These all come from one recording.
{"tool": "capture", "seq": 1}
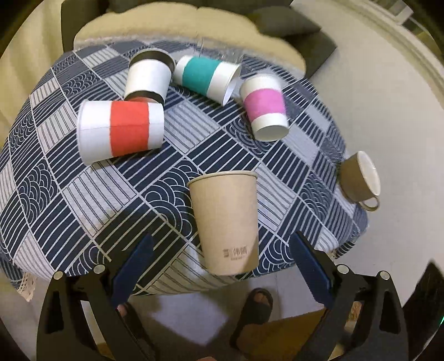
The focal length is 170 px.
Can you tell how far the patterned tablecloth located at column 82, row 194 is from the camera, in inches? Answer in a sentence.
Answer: The camera sees the patterned tablecloth located at column 82, row 194 at a depth of 5.8 in.
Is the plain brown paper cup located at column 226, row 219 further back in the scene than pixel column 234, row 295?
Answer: No
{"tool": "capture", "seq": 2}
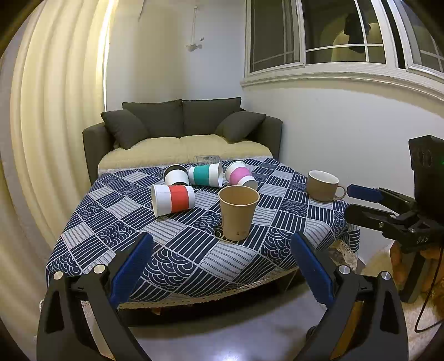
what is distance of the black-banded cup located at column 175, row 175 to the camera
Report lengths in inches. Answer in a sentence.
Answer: The camera sees the black-banded cup located at column 175, row 175 at a depth of 17.1 in.
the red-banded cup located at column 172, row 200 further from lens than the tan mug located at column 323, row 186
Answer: No
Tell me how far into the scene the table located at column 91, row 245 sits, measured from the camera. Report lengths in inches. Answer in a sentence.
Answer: The z-distance from the camera to the table located at column 91, row 245 is 10.0 in.
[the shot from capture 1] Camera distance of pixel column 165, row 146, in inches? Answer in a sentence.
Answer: The camera sees pixel column 165, row 146 at a depth of 8.1 in.
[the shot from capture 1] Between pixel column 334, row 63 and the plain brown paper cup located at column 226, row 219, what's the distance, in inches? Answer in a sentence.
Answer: Between pixel column 334, row 63 and the plain brown paper cup located at column 226, row 219, the distance is 38.7 in.
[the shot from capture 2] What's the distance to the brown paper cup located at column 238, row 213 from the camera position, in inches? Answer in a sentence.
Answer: The brown paper cup located at column 238, row 213 sits 10.8 in from the camera.
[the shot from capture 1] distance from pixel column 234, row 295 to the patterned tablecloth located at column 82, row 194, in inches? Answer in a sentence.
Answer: The distance of pixel column 234, row 295 from the patterned tablecloth located at column 82, row 194 is about 23.8 in.
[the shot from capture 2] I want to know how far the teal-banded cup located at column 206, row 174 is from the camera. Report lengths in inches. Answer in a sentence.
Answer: The z-distance from the camera to the teal-banded cup located at column 206, row 174 is 18.9 in.
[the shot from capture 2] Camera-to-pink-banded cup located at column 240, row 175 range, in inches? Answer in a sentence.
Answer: The pink-banded cup located at column 240, row 175 has a depth from the camera of 18.3 in.
